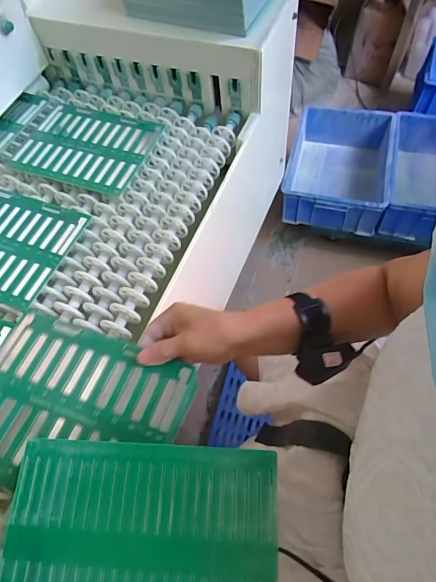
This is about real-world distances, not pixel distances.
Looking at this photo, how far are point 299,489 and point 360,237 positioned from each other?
1240 mm

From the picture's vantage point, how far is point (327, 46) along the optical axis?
1904 mm

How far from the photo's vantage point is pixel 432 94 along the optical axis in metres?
1.500

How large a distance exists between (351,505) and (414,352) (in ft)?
0.420

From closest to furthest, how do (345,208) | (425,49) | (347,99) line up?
(345,208)
(425,49)
(347,99)

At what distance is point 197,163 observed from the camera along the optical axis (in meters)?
0.609

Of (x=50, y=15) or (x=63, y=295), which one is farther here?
(x=50, y=15)

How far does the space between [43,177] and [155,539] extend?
52.8 cm

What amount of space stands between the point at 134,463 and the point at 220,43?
0.575 m

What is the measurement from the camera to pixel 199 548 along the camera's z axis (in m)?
0.289

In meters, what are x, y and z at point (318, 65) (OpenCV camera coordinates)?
(0.483, -1.085, 1.888)

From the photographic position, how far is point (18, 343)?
1.407ft

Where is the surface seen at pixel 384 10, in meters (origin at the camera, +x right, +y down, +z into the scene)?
(0.700, -1.181, 1.648)

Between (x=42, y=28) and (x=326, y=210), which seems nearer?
(x=42, y=28)

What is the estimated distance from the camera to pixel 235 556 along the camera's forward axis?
28.5cm

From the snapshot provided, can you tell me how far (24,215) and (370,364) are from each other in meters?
0.513

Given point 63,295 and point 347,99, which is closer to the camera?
point 63,295

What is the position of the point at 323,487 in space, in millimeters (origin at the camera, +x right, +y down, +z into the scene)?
(114, 213, 424)

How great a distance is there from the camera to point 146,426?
37.7 cm

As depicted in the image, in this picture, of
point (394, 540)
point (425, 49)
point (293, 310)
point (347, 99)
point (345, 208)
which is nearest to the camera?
point (394, 540)

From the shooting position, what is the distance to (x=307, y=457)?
1.464 feet

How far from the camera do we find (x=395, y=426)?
295 millimetres

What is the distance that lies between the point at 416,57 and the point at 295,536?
2.155 meters
